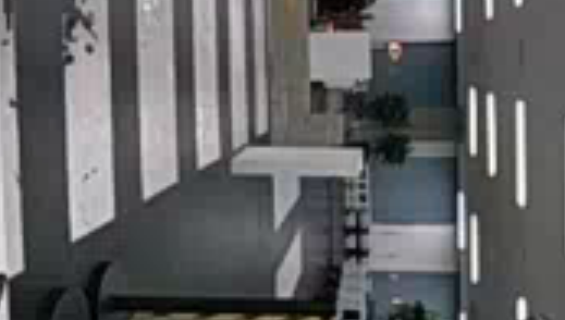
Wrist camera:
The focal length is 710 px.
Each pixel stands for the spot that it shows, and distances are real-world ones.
distance between pixel (145, 1) and pixel (259, 207): 3.14 metres
est. distance pixel (377, 187) to pixel (298, 187): 4.17 metres
pixel (181, 282) z distance from camera: 3.81 metres
lens-to-pixel (429, 249) distance: 12.39 metres
pixel (259, 207) observed depth: 6.10 metres
more distant: pixel (298, 187) or pixel (253, 66): Pixel (298, 187)
